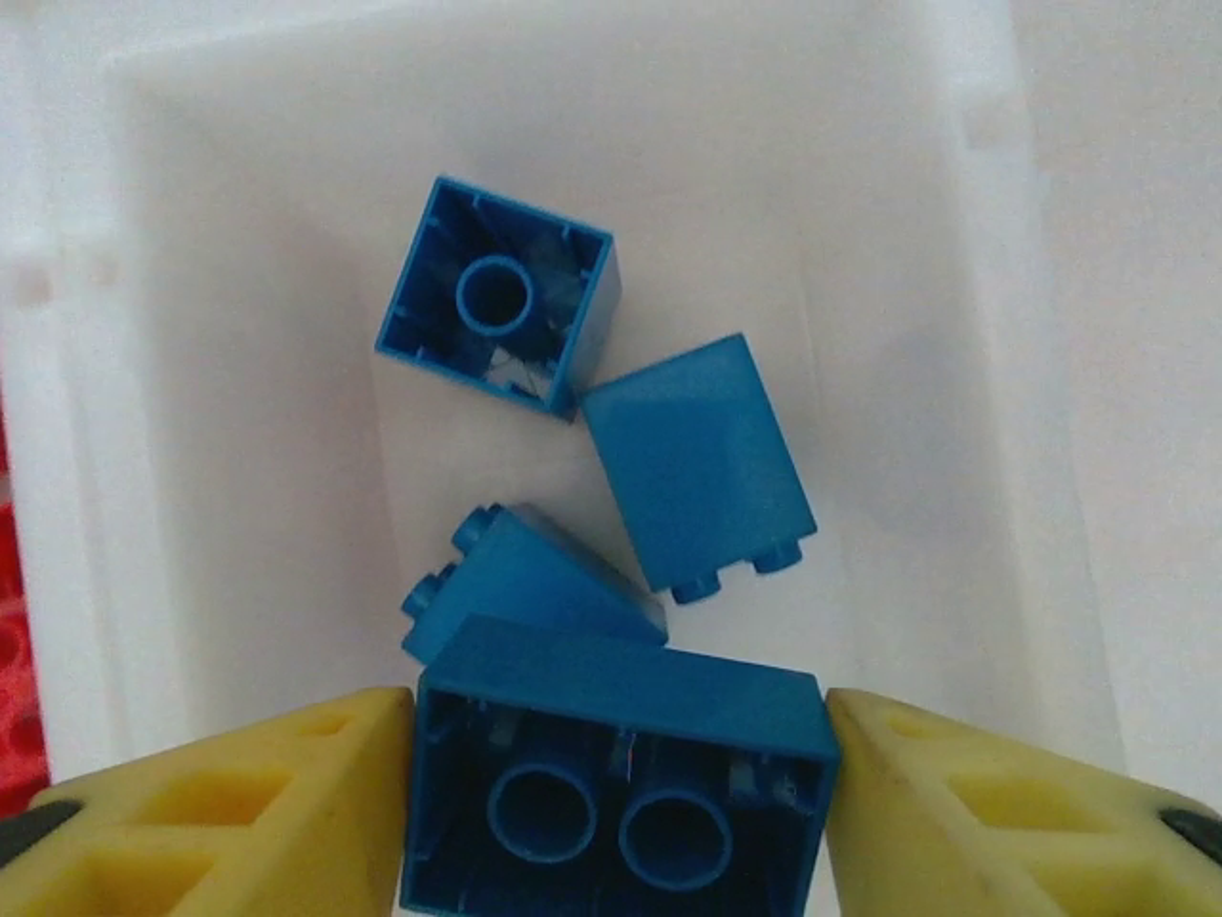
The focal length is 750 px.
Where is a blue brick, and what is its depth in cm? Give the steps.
Position in the image: (697, 467)
Edges: (659, 364), (735, 562)
Apparent span = sqrt((735 - 659)^2 + (562 - 364)^2) = 212 px
Actual span: about 3.7 cm
Depth = focal length * actual span / apparent span = 750 * 3.7 / 212 = 13.1 cm
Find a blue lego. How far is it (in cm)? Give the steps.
Position in the image: (600, 778)
Edges: (415, 761), (830, 799)
Apparent span = sqrt((830 - 415)^2 + (799 - 761)^2) = 417 px
Actual span: about 4.6 cm
Depth = focal length * actual span / apparent span = 750 * 4.6 / 417 = 8.3 cm
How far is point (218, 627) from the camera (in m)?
0.101
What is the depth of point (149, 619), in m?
0.092
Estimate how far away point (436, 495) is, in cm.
16.8
